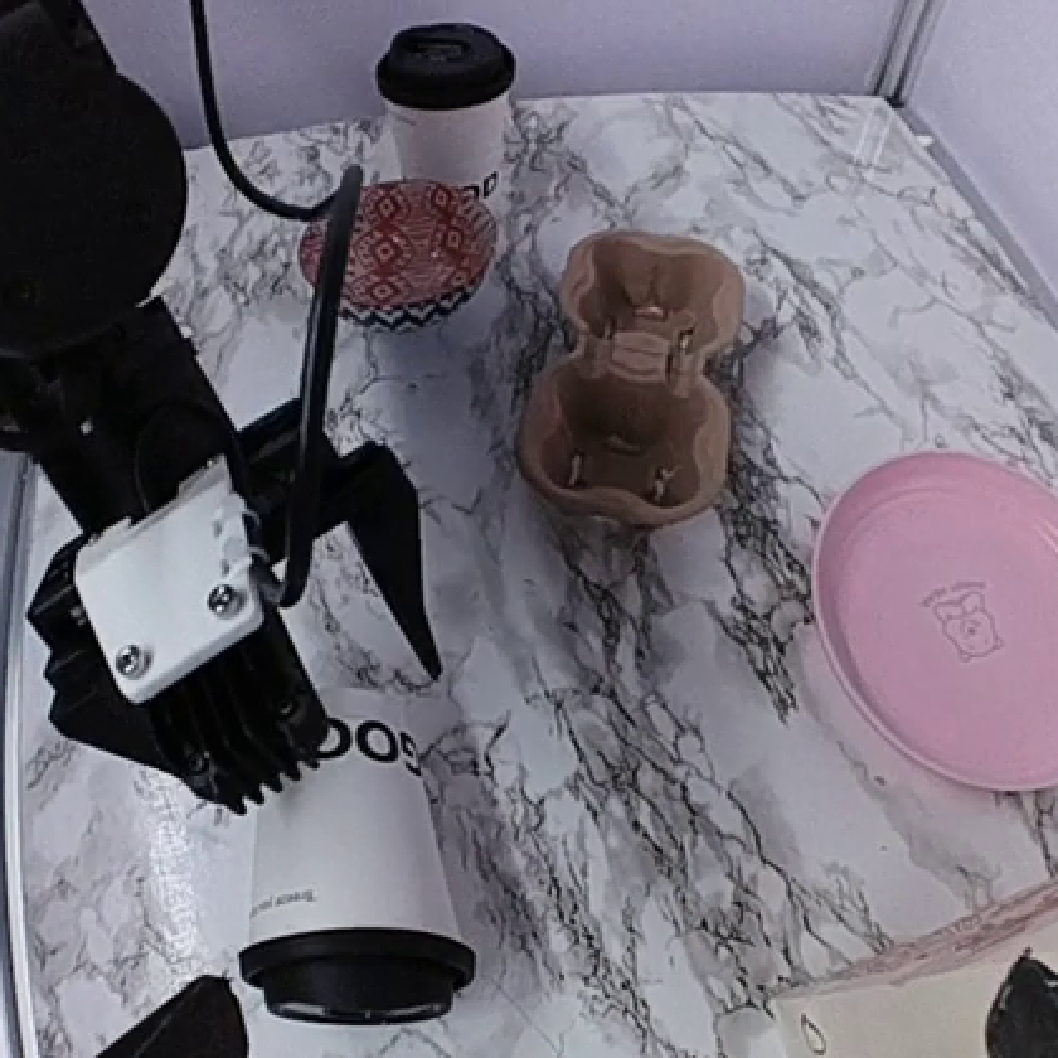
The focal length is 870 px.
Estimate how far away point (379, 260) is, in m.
0.517
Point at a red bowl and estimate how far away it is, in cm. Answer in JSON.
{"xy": [421, 235], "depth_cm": 51.6}
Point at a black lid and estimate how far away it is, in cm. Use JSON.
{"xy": [439, 69], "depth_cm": 45.3}
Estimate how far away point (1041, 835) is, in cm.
39.7
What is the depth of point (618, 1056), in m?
0.335
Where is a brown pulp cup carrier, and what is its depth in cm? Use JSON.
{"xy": [628, 424], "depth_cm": 47.2}
